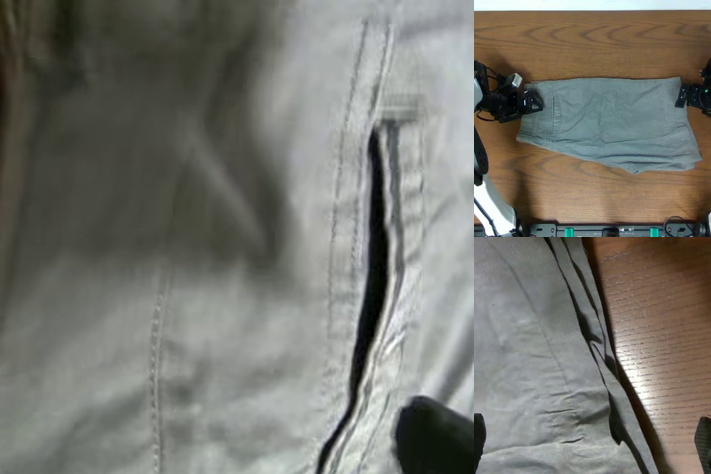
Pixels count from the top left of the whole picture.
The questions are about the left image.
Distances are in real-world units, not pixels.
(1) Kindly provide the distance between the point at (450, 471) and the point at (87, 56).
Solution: The Euclidean distance from the point at (450, 471) to the point at (87, 56) measures 9.3 centimeters.
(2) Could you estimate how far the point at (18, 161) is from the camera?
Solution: The depth at the point at (18, 161) is 8.5 centimeters.
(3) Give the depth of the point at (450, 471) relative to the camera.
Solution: The point at (450, 471) is at a depth of 8.0 centimeters.
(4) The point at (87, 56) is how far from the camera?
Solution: The camera sees the point at (87, 56) at a depth of 8.7 centimeters.
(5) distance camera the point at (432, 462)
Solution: The camera is separated from the point at (432, 462) by 8.6 centimeters.
